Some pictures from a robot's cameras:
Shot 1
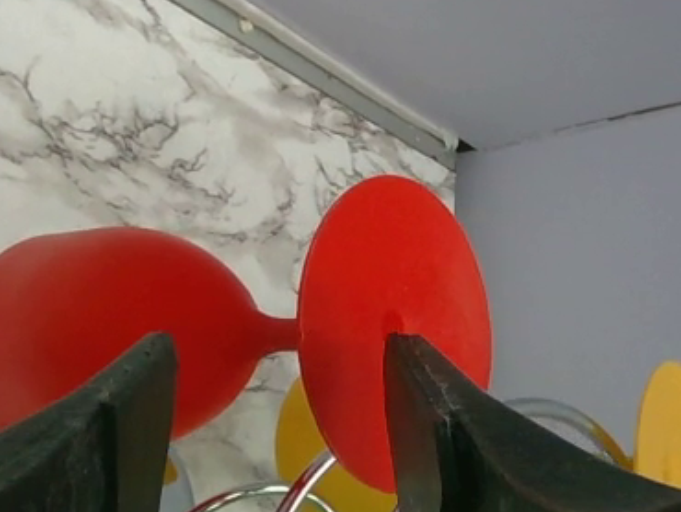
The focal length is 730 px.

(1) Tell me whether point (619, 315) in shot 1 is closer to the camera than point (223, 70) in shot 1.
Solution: No
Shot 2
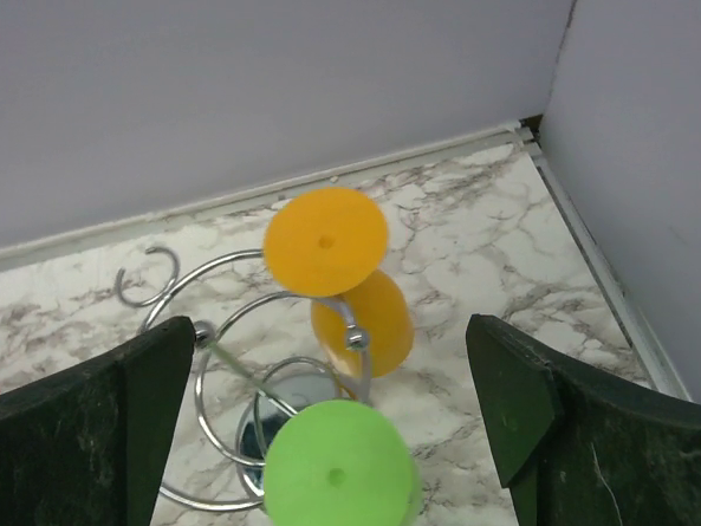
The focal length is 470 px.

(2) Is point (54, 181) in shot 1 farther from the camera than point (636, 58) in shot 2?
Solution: No
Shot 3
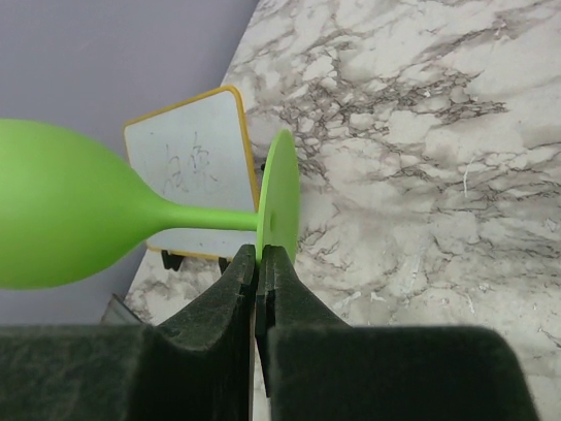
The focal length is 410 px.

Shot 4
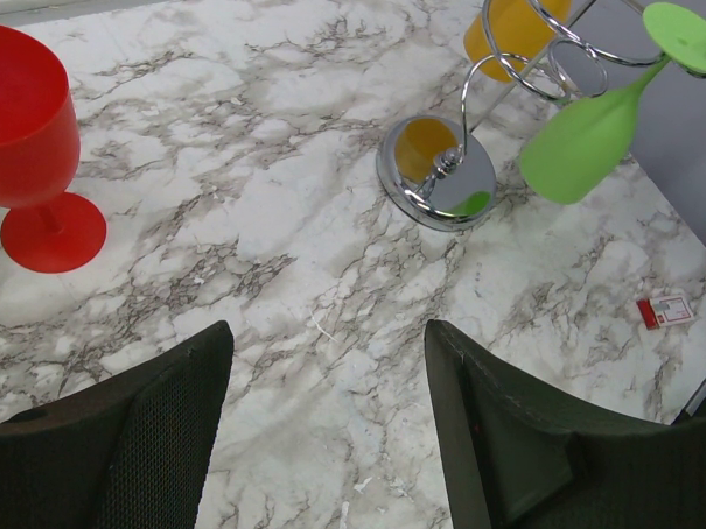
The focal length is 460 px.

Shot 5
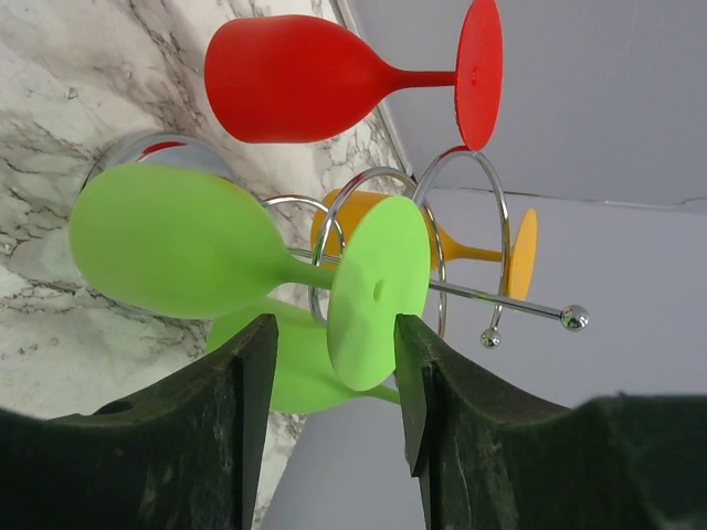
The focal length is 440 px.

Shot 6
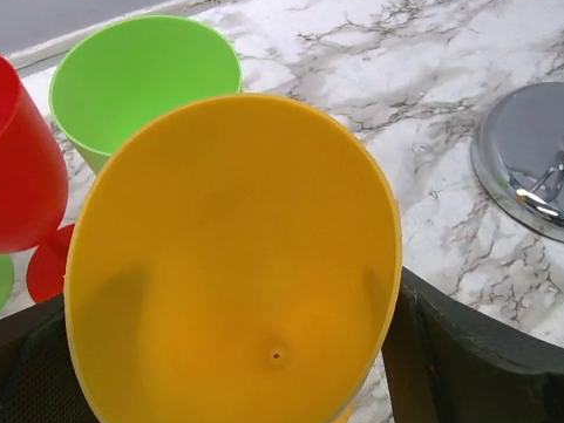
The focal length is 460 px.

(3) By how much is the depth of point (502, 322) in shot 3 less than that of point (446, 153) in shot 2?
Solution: 327 millimeters
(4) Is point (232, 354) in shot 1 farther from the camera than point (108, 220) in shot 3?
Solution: Yes
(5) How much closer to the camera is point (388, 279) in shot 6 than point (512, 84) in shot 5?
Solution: 421 millimeters
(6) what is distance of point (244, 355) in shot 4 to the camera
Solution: 386 millimeters
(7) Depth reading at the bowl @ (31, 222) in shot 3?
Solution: 153 millimeters
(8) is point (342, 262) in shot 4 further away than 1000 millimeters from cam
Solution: No
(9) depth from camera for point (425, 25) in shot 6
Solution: 451 millimeters
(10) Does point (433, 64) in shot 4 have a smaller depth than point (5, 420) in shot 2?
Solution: No
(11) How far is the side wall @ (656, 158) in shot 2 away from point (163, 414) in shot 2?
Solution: 488 millimeters
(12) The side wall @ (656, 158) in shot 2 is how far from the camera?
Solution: 441 millimeters
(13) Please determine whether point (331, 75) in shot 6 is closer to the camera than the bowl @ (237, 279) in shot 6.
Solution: No
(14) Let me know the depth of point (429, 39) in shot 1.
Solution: 538 millimeters
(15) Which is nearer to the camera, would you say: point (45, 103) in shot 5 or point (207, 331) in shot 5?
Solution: Point (45, 103) in shot 5
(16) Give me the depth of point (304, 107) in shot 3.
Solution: 573 millimeters
